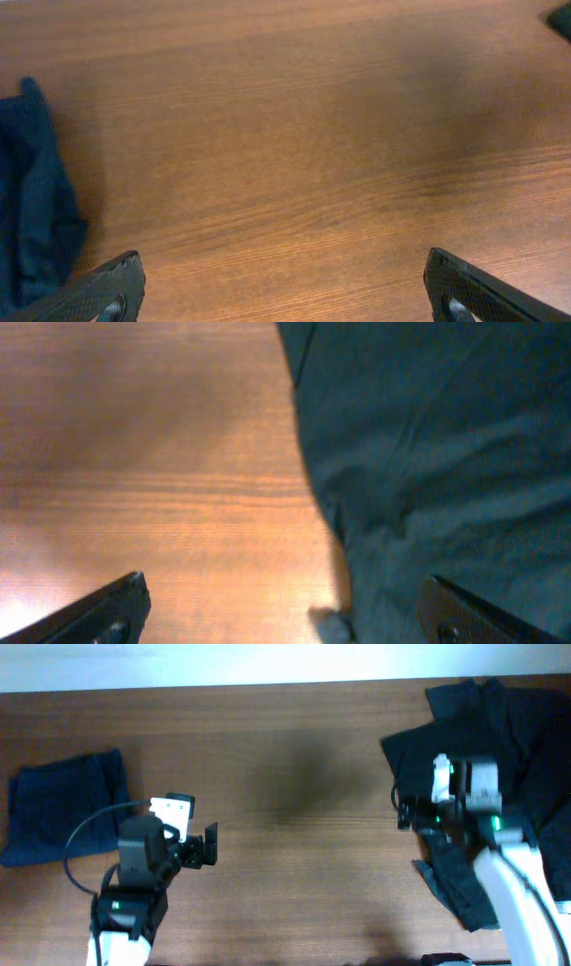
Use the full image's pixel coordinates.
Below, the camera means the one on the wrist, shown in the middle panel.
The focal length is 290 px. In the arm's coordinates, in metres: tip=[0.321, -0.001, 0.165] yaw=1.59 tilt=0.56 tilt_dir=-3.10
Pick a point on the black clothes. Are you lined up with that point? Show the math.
Black clothes: at (385, 581)
Going straight down, the gripper lands at: (286, 543)
Offset right in the picture ≈ 0.087 m
Offset up in the picture ≈ -0.032 m
Picture right, in the arm's axes = (cos(yaw), sin(yaw)) = (cos(1.59), sin(1.59)) = (-0.019, 1.000)
Picture up, in the arm's axes = (-sin(yaw), cos(yaw)) = (-1.000, -0.019)
Move = offset right * picture right + offset up * picture up = 0.087 * (-0.019, 1.000) + (-0.032) * (-1.000, -0.019) = (0.030, 0.088) m
New position = tip + move = (0.321, -0.001) + (0.030, 0.088) = (0.351, 0.087) m
Distance to move = sqrt(0.030^2 + 0.088^2) = 0.093 m
Lined up (within 0.02 m)? 0.093 >= 0.02, so no
